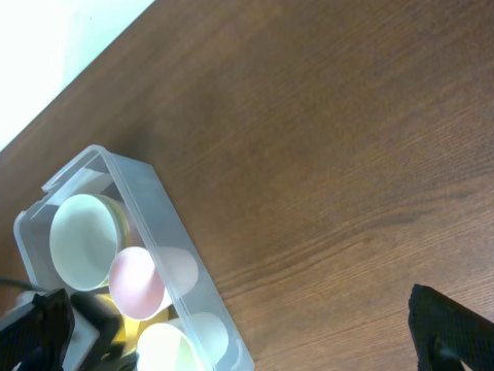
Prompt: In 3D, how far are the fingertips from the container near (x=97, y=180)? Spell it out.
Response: thirty-nine centimetres

